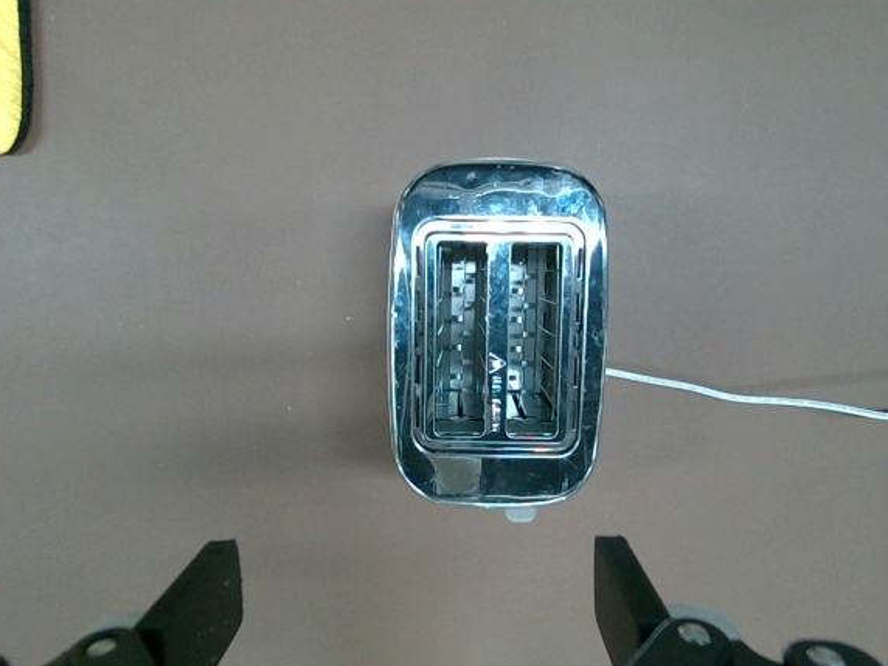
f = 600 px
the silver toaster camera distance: 16.6 inches.
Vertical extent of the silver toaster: 7.2 inches.
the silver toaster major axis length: 9.7 inches.
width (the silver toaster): 6.0 inches.
